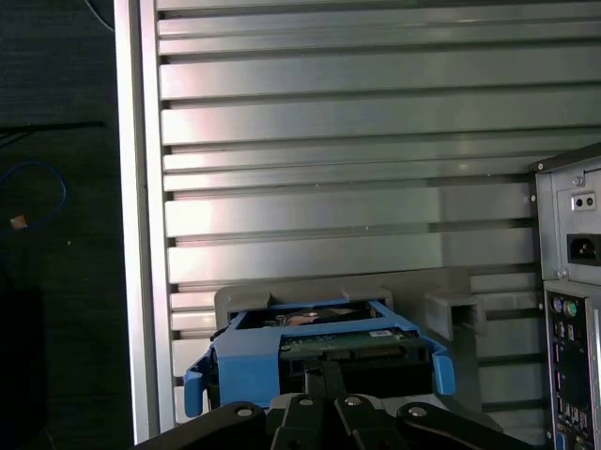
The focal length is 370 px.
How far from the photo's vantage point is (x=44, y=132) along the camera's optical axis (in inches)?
45.03

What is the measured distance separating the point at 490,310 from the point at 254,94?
0.279 metres

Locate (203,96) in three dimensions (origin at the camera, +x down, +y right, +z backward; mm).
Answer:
(-116, -85, -321)

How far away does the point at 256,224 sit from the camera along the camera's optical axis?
1.048 feet

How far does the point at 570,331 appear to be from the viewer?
282 mm

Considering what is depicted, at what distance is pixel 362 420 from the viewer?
96mm

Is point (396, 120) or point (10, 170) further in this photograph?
point (10, 170)

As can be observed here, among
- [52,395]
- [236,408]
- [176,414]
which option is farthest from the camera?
[52,395]

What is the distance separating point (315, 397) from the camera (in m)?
0.111

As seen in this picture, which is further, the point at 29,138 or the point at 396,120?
the point at 29,138

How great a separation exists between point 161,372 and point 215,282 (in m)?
0.090

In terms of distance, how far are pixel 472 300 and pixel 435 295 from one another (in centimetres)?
3.2

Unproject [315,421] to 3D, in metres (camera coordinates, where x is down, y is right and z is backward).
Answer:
(0.049, 0.004, -0.094)

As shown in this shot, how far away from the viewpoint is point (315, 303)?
0.299 meters

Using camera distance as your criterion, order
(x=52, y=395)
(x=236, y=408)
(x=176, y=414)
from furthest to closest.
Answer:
(x=52, y=395) → (x=176, y=414) → (x=236, y=408)

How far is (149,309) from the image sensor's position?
32.0 centimetres

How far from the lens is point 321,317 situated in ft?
0.803

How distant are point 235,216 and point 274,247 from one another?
4.3cm

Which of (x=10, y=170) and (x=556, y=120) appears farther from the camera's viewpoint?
(x=10, y=170)

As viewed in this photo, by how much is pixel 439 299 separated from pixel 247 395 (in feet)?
0.614

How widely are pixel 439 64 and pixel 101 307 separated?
1.144 meters

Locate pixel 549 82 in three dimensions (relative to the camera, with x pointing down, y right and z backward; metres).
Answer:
(-0.131, 0.222, -0.327)

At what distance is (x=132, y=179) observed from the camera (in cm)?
31.7
